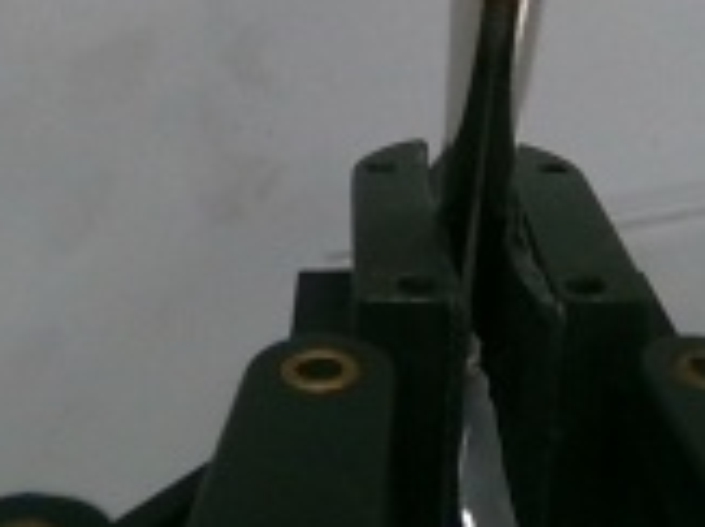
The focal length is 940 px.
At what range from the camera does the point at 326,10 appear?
0.146 m

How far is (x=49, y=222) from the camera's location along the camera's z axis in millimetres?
132

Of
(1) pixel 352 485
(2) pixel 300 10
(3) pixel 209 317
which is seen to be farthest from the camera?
(2) pixel 300 10

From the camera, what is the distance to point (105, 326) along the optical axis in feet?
0.409

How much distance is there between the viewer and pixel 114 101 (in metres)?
0.140

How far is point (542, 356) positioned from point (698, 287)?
51 mm

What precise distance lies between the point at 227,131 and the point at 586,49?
0.055 metres

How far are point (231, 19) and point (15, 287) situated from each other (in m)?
0.053

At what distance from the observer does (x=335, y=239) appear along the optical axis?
0.127 meters

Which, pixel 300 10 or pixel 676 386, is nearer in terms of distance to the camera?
pixel 676 386

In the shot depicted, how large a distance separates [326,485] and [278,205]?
73 millimetres

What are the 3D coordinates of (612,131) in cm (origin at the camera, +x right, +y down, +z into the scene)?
(3.7, -1.9, 13.3)

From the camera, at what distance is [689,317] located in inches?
4.73

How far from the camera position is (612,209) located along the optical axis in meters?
0.128

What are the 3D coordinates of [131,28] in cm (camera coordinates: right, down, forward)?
(-3.5, -3.7, 14.6)

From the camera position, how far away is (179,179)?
13.4cm

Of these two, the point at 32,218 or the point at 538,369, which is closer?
the point at 538,369

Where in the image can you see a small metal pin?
(503, 71)
